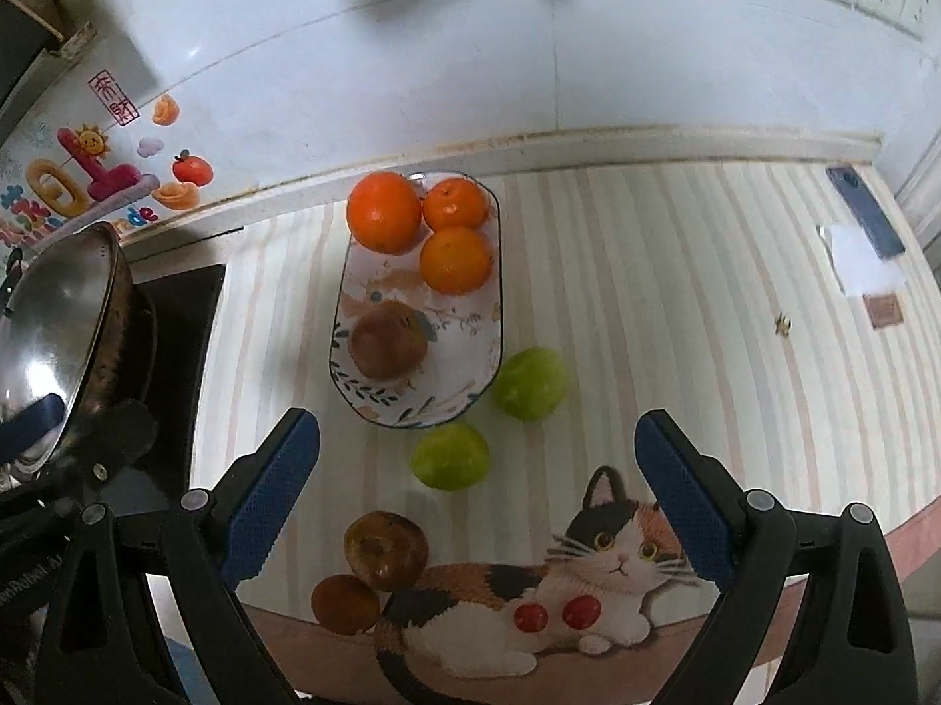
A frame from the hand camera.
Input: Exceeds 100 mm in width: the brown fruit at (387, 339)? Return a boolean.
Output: false
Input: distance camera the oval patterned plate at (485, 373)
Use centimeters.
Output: around 33.3 cm
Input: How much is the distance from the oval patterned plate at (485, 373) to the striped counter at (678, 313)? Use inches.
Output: around 7.4 in
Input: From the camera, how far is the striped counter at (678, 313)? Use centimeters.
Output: around 35.3 cm
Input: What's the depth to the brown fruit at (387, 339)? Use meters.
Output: around 0.320 m
